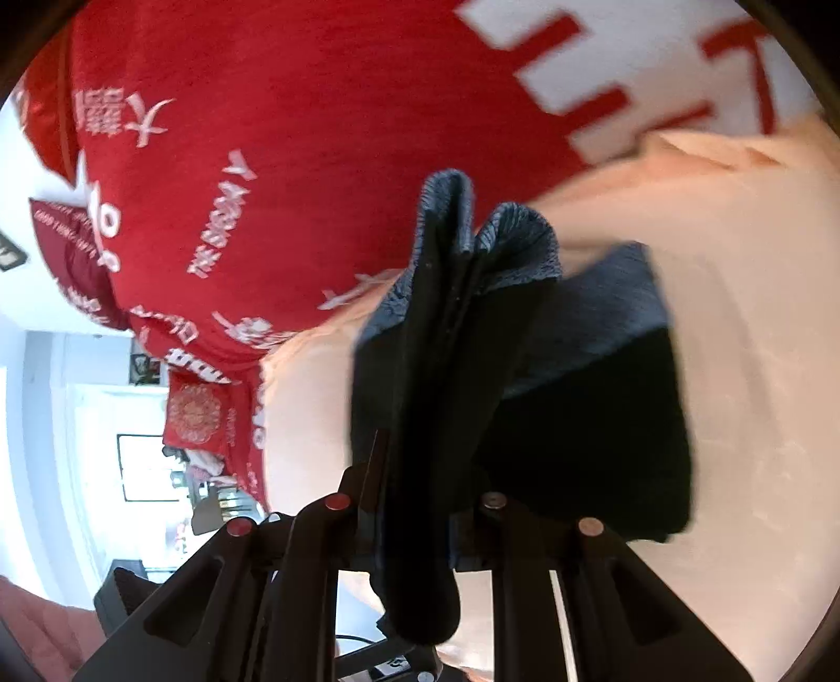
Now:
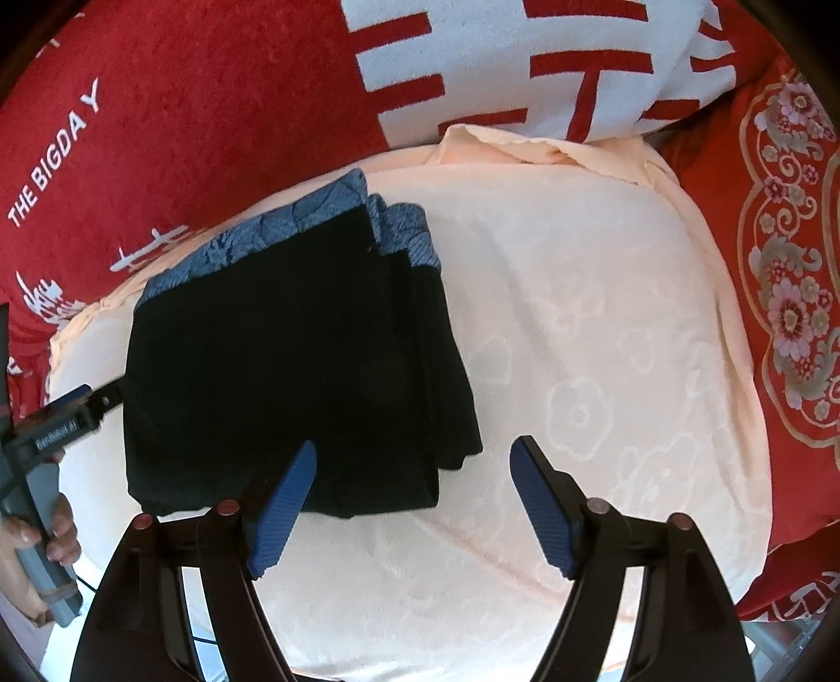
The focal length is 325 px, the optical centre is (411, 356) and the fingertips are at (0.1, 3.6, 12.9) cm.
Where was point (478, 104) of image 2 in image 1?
[663, 104]
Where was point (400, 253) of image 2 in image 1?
[622, 312]
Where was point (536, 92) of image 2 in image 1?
[712, 79]
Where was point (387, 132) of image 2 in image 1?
[580, 153]
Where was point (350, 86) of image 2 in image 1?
[526, 109]
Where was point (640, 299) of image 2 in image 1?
out of view
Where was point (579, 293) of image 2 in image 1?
[798, 341]
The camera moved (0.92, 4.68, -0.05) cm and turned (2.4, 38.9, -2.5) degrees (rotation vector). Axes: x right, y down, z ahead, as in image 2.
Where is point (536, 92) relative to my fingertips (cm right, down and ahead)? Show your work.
Match in image 1: (712, 79)
Lens distortion: too large to triangulate
Estimated depth ≈ 16.7 cm
Right of the camera ≈ 9.2 cm
Down from the camera ≈ -19.7 cm
Offset = (right, down, depth) − fingertips = (9.2, -19.7, 16.7) − (0.1, 3.6, 12.9) = (9.1, -23.3, 3.8) cm
Between the fingers? no
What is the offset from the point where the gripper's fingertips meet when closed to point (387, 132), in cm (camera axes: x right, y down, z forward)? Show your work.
Match in image 1: (580, 153)
Lens distortion: too large to triangulate
Estimated depth ≈ 20.6 cm
Right of the camera ≈ -1.9 cm
Down from the camera ≈ -17.2 cm
Offset = (right, down, depth) − fingertips = (-1.9, -17.2, 20.6) − (0.1, 3.6, 12.9) = (-2.0, -20.8, 7.7) cm
Between the fingers? no
